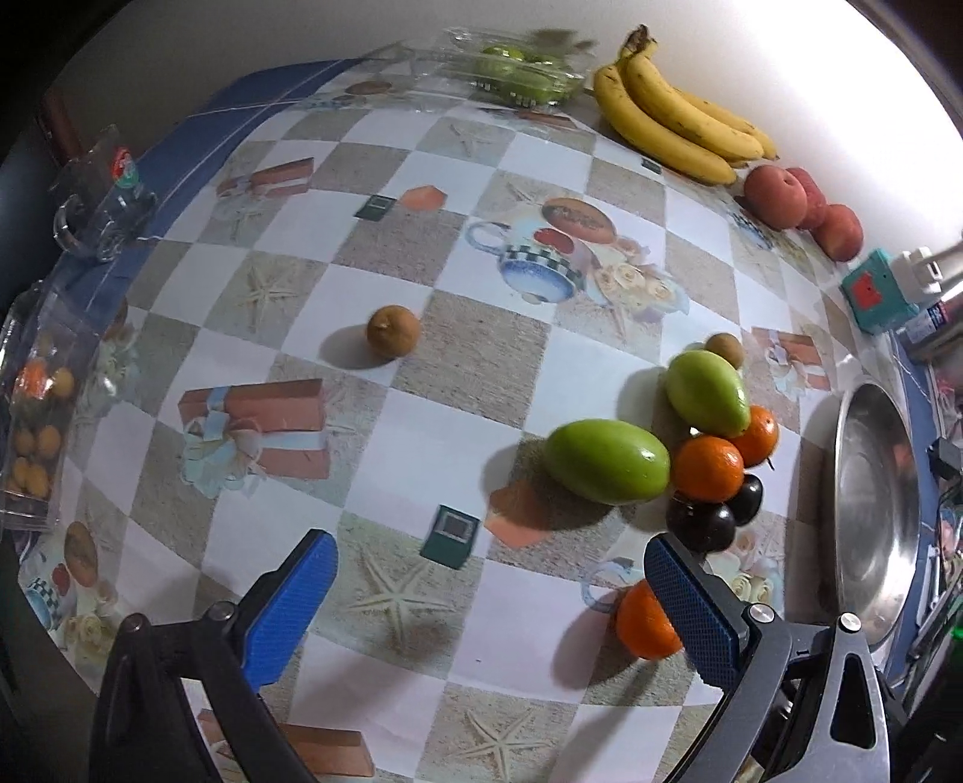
- How far should the jaws open to grab the small brown fruit, in cm?
- around 2.6 centimeters
